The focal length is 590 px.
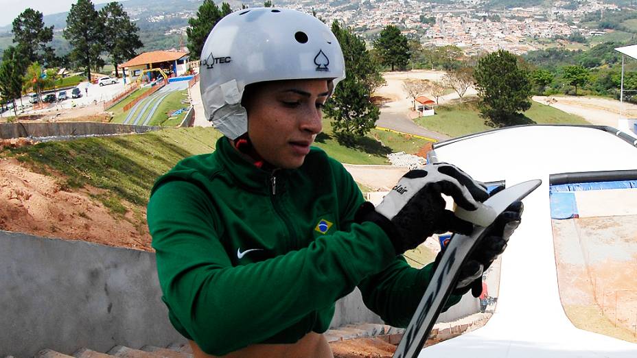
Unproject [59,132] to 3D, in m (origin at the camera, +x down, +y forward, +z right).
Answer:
(-1.26, 15.73, -6.92)

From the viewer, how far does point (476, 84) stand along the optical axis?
5603cm

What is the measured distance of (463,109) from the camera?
186 feet

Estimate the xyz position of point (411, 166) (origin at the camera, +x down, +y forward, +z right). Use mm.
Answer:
(-829, 38469, 6070)

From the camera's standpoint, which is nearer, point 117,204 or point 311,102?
point 311,102

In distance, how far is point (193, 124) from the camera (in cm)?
3697

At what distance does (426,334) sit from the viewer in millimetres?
1938

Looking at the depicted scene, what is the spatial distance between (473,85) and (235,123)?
5984 centimetres

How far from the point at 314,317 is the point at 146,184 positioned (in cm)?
1211

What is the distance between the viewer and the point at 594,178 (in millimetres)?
11969

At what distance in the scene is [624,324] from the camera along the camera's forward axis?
865cm

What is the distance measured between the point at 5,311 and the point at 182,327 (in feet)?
8.45

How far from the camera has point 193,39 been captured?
56.0 m

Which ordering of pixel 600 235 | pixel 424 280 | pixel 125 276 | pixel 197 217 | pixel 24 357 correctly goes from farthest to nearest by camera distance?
pixel 600 235 > pixel 125 276 > pixel 24 357 > pixel 424 280 > pixel 197 217

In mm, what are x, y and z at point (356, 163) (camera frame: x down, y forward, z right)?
(-1011, 38594, 2494)

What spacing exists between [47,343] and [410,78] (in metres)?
67.5

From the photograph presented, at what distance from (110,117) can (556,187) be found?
40756 mm

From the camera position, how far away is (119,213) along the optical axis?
1001 centimetres

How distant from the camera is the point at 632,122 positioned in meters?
33.0

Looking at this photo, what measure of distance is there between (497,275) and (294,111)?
814 cm

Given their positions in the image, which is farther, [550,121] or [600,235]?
[550,121]

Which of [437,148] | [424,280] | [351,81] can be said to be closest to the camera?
[424,280]

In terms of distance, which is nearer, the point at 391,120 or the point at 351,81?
the point at 351,81
